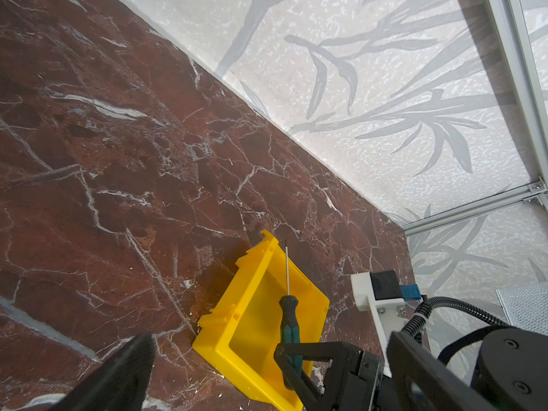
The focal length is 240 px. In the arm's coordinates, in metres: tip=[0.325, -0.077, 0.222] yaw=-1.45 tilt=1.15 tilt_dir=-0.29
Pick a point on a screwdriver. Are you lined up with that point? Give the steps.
Screwdriver: pixel (288, 316)
Going straight down, the gripper lands at: (120, 358)
Error right in the picture ≈ 0.155 m
Error up in the picture ≈ 0.039 m
Picture right, in the arm's axes = (cos(yaw), sin(yaw)) = (cos(-1.45), sin(-1.45)) = (0.121, -0.993)
Picture up, in the arm's axes = (-sin(yaw), cos(yaw)) = (0.993, 0.121)
Move = error right × picture right + error up × picture up = 0.155 × (0.121, -0.993) + 0.039 × (0.993, 0.121) = (0.057, -0.149) m
New position = tip + move = (0.325, -0.077) + (0.057, -0.149) = (0.382, -0.226) m
Length of the move = √(0.057² + (-0.149)²) = 0.160 m
Lined up (within 0.02 m)? 0.160 ≥ 0.02, so no
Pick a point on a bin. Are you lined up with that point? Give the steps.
Bin: pixel (254, 324)
Going straight down, the gripper lands at: (120, 358)
Error right in the picture ≈ 0.160 m
Error up in the picture ≈ 0.038 m
Picture right, in the arm's axes = (cos(yaw), sin(yaw)) = (cos(-1.45), sin(-1.45)) = (0.121, -0.993)
Picture up, in the arm's axes = (-sin(yaw), cos(yaw)) = (0.993, 0.121)
Move = error right × picture right + error up × picture up = 0.160 × (0.121, -0.993) + 0.038 × (0.993, 0.121) = (0.057, -0.154) m
New position = tip + move = (0.325, -0.077) + (0.057, -0.154) = (0.382, -0.231) m
Length of the move = √(0.057² + (-0.154)²) = 0.164 m
Lined up (within 0.02 m)? 0.164 ≥ 0.02, so no
